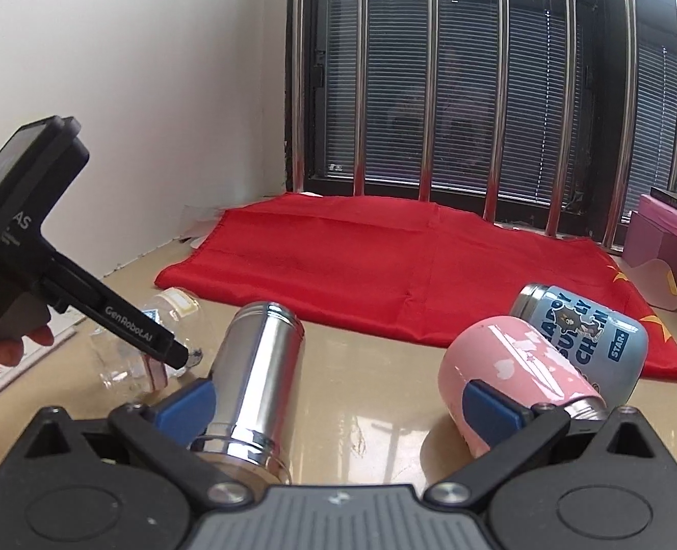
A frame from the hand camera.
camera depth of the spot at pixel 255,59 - 747 mm
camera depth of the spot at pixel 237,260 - 487 mm
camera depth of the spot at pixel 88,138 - 404 mm
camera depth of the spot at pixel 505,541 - 40 mm
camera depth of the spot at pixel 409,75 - 666 mm
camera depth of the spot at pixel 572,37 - 490 mm
